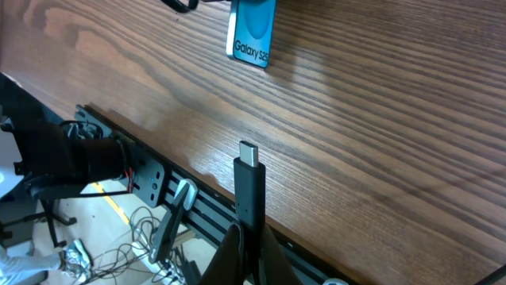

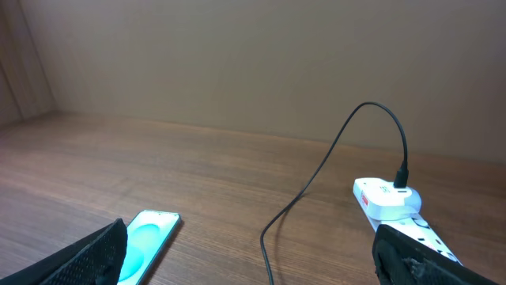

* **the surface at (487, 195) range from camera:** 41 centimeters
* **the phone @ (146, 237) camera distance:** 34 centimeters
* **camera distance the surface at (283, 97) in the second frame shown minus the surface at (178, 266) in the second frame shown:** 31 centimeters
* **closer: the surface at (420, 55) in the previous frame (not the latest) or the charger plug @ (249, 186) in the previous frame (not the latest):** The charger plug @ (249, 186) in the previous frame (not the latest)
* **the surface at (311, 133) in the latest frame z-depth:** 63 centimeters
